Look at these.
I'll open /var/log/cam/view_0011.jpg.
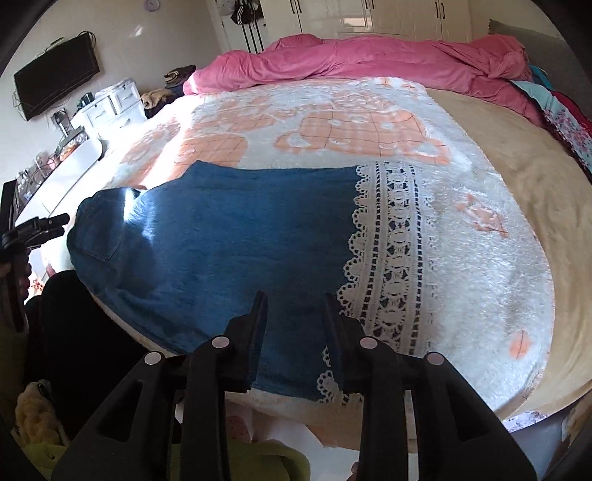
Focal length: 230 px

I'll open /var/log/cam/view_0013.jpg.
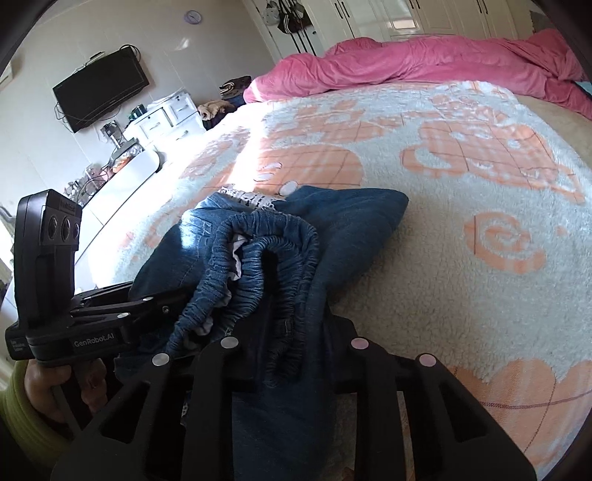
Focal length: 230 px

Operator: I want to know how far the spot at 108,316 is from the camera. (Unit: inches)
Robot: 3.3
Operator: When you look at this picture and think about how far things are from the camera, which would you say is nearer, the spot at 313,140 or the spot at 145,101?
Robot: spot at 313,140
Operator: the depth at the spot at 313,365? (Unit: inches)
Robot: 3.7
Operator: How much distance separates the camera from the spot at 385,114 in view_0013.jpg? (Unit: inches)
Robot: 13.2
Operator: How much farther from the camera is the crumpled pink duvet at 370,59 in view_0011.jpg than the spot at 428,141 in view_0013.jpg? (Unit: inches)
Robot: 13.3
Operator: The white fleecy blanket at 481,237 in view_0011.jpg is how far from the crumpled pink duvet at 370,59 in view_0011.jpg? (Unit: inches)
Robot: 30.5
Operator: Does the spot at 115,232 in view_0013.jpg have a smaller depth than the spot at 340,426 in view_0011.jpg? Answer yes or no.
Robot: no
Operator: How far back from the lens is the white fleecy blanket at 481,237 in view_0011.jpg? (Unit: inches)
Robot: 6.0
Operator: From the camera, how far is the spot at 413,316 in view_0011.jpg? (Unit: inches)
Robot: 4.9
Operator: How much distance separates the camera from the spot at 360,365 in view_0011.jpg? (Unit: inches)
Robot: 2.8
